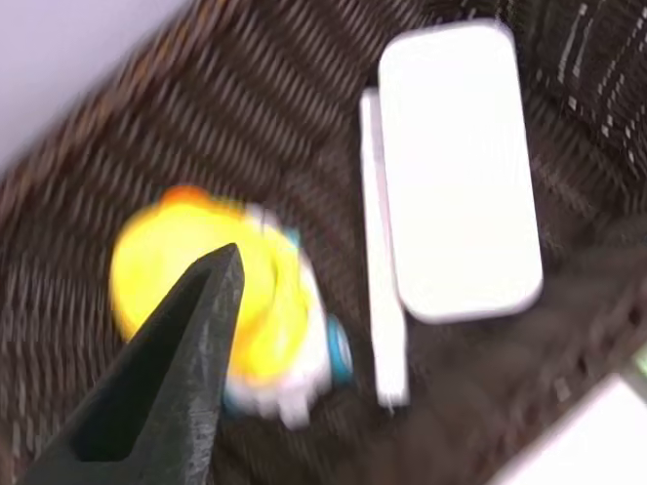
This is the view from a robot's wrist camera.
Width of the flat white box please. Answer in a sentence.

My estimate is 6.1 centimetres.

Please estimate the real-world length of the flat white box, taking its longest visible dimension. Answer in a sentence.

It's 13.2 centimetres long.

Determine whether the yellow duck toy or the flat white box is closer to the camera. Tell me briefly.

the yellow duck toy

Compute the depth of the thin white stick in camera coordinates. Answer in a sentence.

It's about 28.9 centimetres away.

